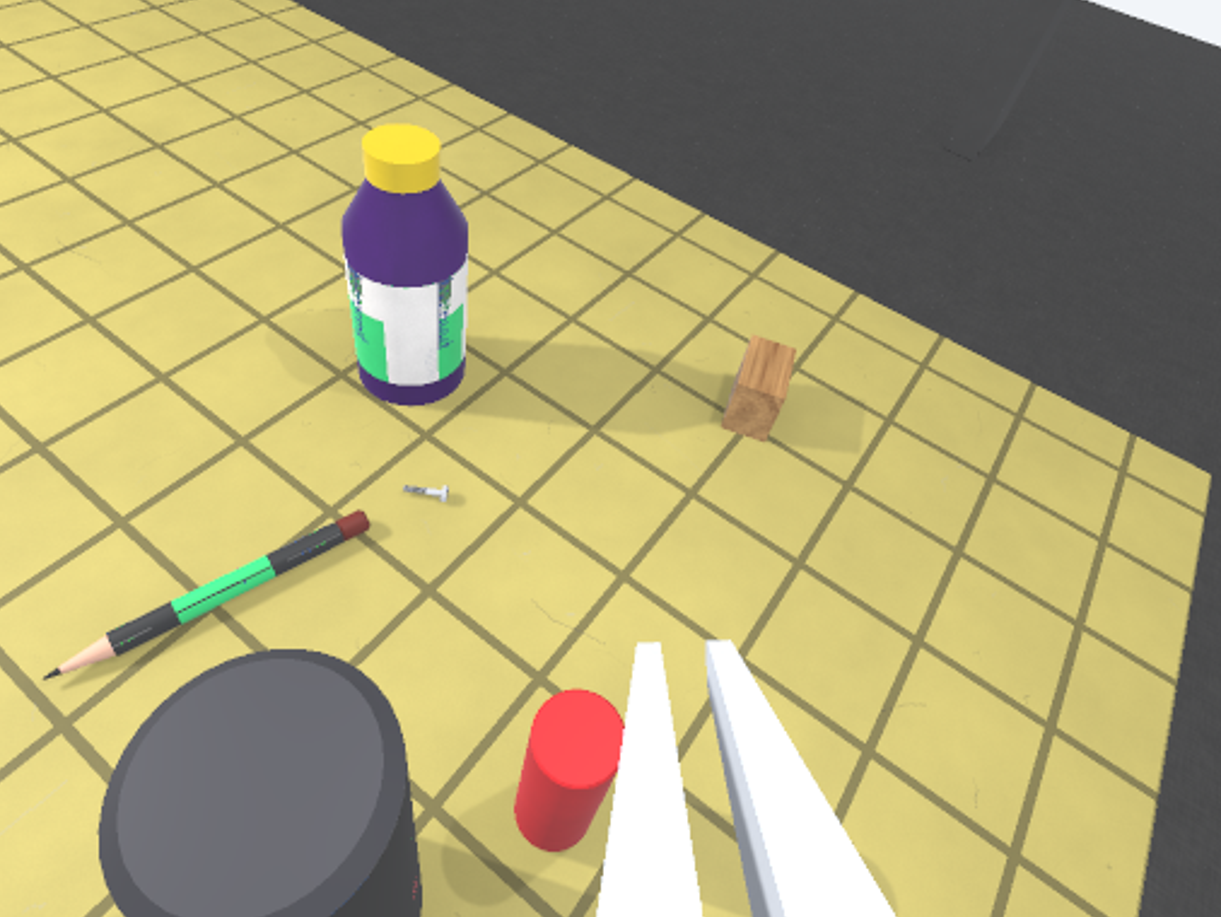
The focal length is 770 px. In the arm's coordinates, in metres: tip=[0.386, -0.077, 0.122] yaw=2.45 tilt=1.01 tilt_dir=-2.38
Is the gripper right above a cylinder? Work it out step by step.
Cylinder: pixel (568, 768)
Where the gripper would land if lowered straight down: (558, 895)
Error right in the picture ≈ -0.005 m
Error up in the picture ≈ 0.017 m
Picture right, in the arm's axes = (cos(yaw), sin(yaw)) = (cos(2.45), sin(2.45)) = (-0.770, 0.638)
Picture up, in the arm's axes = (-sin(yaw), cos(yaw)) = (-0.638, -0.770)
Move = error right × picture right + error up × picture up = -0.005 × (-0.770, 0.638) + 0.017 × (-0.638, -0.770) = (-0.007, -0.016) m
Target = tip + move = (0.386, -0.077) + (-0.007, -0.016) = (0.379, -0.093) m
Distance to move = √((-0.007)² + (-0.016)²) = 0.017 m
Lined up (within 0.02 m)? 0.017 < 0.02, so yes
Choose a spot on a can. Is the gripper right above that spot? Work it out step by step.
Can: pixel (271, 831)
Where the gripper would land if lowered straight down: (558, 895)
Error right in the picture ≈ -0.064 m
Error up in the picture ≈ -0.013 m (as if seen from straight overhead; perspective puts the point's pixel above the landing spot)
Picture right, in the arm's axes = (cos(yaw), sin(yaw)) = (cos(2.45), sin(2.45)) = (-0.770, 0.638)
Picture up, in the arm's axes = (-sin(yaw), cos(yaw)) = (-0.638, -0.770)
Move = error right × picture right + error up × picture up = -0.064 × (-0.770, 0.638) + (-0.013) × (-0.638, -0.770) = (0.058, -0.031) m
Target = tip + move = (0.386, -0.077) + (0.058, -0.031) = (0.444, -0.108) m
Distance to move = √(0.058² + (-0.031)²) = 0.066 m
Lined up (within 0.02 m)? 0.066 ≥ 0.02, so no
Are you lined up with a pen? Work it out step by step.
Pen: pixel (218, 592)
Where the gripper would land if lowered straight down: (558, 895)
Error right in the picture ≈ -0.132 m
Error up in the picture ≈ 0.096 m
Picture right, in the arm's axes = (cos(yaw), sin(yaw)) = (cos(2.45), sin(2.45)) = (-0.770, 0.638)
Picture up, in the arm's axes = (-sin(yaw), cos(yaw)) = (-0.638, -0.770)
Move = error right × picture right + error up × picture up = -0.132 × (-0.770, 0.638) + 0.096 × (-0.638, -0.770) = (0.040, -0.158) m
Target = tip + move = (0.386, -0.077) + (0.040, -0.158) = (0.426, -0.235) m
Distance to move = √(0.040² + (-0.158)²) = 0.163 m
Lined up (within 0.02 m)? 0.163 ≥ 0.02, so no
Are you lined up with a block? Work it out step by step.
Block: pixel (758, 389)
Where the gripper would land if lowered straight down: (558, 895)
Error right in the picture ≈ 0.092 m
Error up in the picture ≈ 0.203 m
Picture right, in the arm's axes = (cos(yaw), sin(yaw)) = (cos(2.45), sin(2.45)) = (-0.770, 0.638)
Picture up, in the arm's axes = (-sin(yaw), cos(yaw)) = (-0.638, -0.770)
Move = error right × picture right + error up × picture up = 0.092 × (-0.770, 0.638) + 0.203 × (-0.638, -0.770) = (-0.200, -0.098) m
Target = tip + move = (0.386, -0.077) + (-0.200, -0.098) = (0.186, -0.175) m
Distance to move = √((-0.200)² + (-0.098)²) = 0.223 m
Lined up (within 0.02 m)? 0.223 ≥ 0.02, so no
